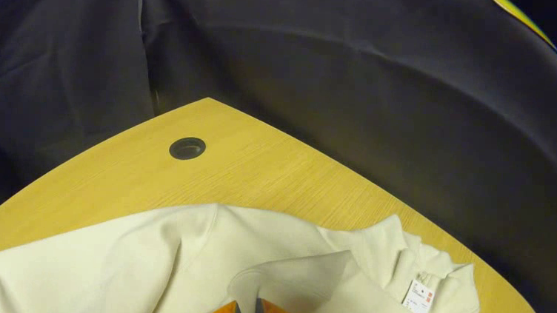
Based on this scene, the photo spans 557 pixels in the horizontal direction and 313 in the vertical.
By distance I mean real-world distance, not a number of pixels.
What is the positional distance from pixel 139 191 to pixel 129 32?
0.550 meters

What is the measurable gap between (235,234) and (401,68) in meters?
0.276

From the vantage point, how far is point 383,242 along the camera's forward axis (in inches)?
8.85

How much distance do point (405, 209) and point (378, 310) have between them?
0.172m

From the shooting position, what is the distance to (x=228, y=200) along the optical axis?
0.879ft

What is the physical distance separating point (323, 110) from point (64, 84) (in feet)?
2.344

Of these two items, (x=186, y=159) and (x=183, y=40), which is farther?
(x=183, y=40)

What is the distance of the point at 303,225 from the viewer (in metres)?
0.234

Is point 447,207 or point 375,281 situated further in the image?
point 447,207

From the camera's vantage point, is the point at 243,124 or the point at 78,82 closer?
the point at 243,124

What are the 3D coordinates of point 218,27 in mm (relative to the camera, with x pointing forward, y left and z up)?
(372, 98, 280)

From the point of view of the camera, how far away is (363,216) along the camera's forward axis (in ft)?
0.883

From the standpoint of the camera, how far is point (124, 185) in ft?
0.874

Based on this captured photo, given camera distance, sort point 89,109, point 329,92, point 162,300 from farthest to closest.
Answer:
point 89,109 > point 329,92 > point 162,300

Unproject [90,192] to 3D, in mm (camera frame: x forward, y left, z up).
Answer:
(248, 254, -43)

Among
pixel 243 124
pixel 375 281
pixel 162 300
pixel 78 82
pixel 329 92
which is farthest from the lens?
pixel 78 82

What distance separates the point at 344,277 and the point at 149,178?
269 millimetres

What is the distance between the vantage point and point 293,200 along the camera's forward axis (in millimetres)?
278

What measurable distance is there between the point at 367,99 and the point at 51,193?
473mm

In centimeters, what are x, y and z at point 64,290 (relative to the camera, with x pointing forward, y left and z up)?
(12.4, 21.0, -13.9)

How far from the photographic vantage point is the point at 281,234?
220 mm

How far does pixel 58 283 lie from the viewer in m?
0.127

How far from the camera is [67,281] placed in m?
0.133
